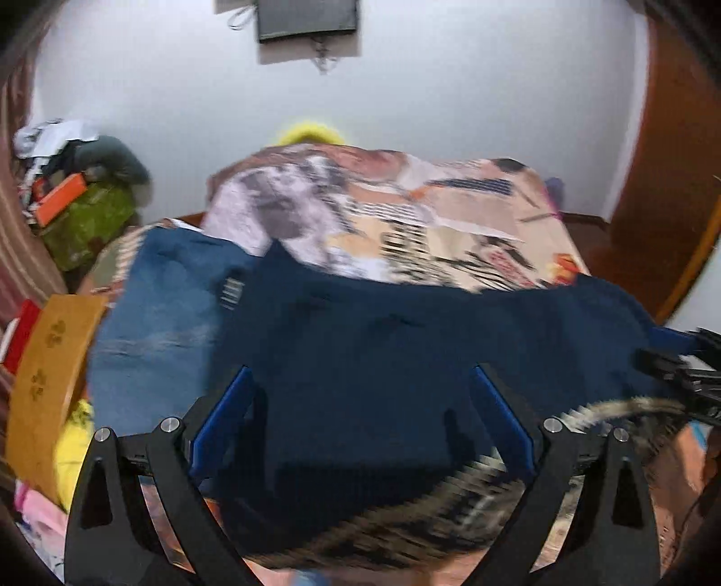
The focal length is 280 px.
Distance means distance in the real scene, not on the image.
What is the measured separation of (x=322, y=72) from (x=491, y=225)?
955 millimetres

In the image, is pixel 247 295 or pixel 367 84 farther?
pixel 367 84

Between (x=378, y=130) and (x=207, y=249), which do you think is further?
(x=378, y=130)

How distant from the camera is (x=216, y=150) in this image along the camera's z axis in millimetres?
1028

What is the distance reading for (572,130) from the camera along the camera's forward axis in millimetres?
1039

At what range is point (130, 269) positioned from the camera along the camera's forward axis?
0.765 feet

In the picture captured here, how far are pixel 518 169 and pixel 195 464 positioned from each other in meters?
0.741

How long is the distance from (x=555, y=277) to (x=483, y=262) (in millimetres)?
151

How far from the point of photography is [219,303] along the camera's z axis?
0.213 metres

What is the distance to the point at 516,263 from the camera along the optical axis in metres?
0.419

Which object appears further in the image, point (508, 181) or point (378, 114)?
point (378, 114)

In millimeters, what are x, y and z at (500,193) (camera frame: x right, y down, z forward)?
(287, -202, 497)

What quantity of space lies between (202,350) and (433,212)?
41.3cm

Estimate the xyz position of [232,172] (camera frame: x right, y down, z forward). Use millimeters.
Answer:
(-235, -215, 430)

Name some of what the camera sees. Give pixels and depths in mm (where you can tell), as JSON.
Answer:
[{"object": "large dark navy garment", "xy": [383, 352]}, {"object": "patterned bed cover", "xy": [405, 216], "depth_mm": 454}, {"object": "dark panel", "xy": [309, 20]}]

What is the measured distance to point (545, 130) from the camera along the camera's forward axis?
3.496 ft

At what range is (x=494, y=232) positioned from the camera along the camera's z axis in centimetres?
46.0

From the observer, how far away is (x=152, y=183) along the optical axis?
1047 millimetres
